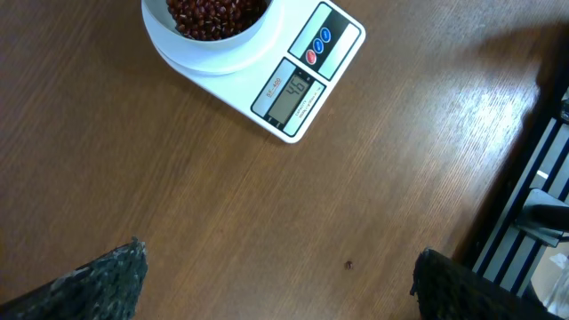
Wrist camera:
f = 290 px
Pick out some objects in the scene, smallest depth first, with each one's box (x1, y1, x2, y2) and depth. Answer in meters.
white bowl: [141, 0, 284, 76]; 0.285 m
white digital kitchen scale: [142, 0, 365, 143]; 0.306 m

